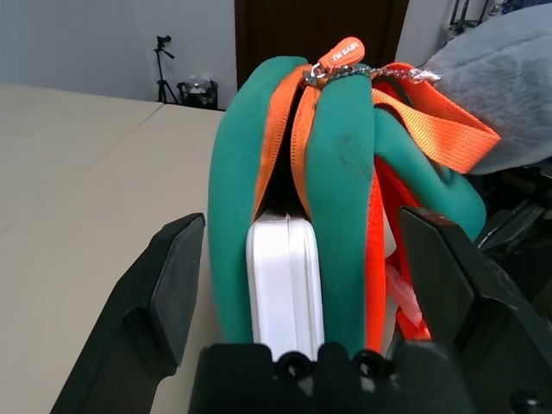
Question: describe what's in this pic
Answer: A green bag with orange zipper trim and straps sits open on a pale table with a white case inside, between black gripper fingers, with a small tripod in the background.

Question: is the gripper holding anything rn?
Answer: It doesn't look like it's gripping anything; the fingers are open on either side of the green bag.

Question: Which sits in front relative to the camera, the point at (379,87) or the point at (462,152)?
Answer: the point at (462,152)

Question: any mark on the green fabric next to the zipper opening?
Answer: a faint dark smudge

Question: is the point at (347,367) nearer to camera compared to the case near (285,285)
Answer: yes

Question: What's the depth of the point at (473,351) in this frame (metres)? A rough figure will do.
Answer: 0.08 m

